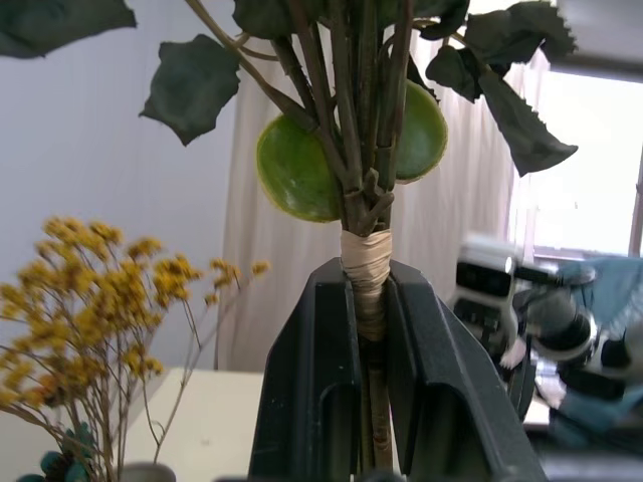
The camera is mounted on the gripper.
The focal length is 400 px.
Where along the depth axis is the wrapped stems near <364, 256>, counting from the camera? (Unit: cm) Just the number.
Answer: 8.2
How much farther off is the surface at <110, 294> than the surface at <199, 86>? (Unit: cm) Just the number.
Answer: 16.1
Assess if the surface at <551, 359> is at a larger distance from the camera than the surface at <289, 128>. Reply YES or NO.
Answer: YES.
